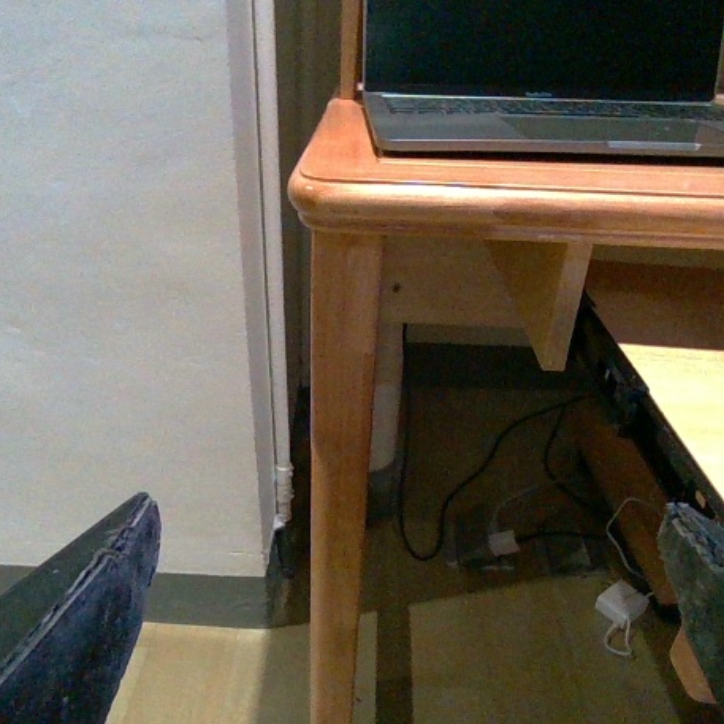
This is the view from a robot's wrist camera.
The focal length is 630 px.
[request] how far the desk leg at (x=341, y=476) from gripper fingers
(1) 48 cm
(2) 21 cm
(3) 73 cm
(4) 32 cm
[reply] (4) 32 cm
